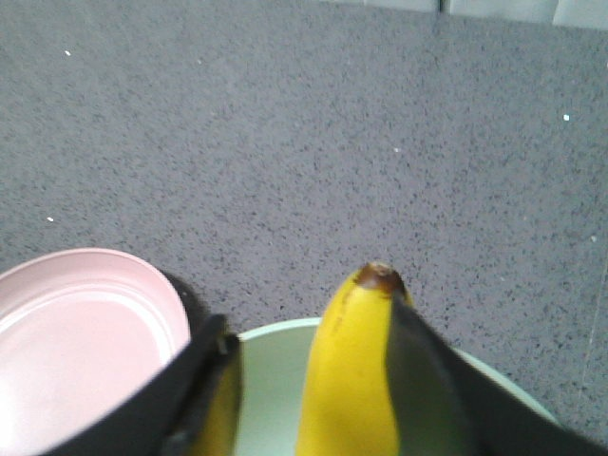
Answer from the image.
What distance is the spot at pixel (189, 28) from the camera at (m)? approximately 0.56 m
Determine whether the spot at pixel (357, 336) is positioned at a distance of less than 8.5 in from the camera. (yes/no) yes
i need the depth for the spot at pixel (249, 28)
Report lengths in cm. approximately 54 cm
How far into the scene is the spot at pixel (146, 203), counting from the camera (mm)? approximately 389 mm
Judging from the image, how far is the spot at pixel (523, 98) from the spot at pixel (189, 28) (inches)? approximately 15 in
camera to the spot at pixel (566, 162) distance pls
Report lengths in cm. approximately 34 cm
